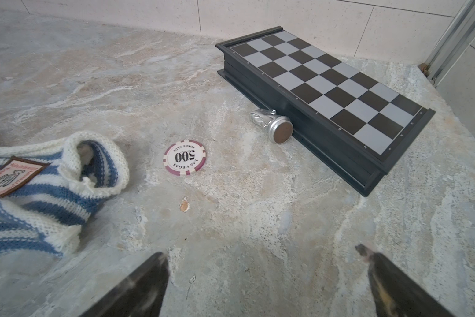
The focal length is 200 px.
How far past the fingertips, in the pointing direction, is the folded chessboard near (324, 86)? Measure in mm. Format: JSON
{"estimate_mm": 184}
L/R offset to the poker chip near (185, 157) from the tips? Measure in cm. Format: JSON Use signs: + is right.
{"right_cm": -7.6}
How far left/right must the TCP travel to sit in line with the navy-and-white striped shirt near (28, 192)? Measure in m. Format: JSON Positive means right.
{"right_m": -0.184}
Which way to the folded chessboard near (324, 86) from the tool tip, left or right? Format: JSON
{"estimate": "right"}
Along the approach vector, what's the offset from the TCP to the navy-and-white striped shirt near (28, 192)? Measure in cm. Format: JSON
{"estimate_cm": 7.0}
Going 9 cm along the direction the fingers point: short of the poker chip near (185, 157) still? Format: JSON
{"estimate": true}
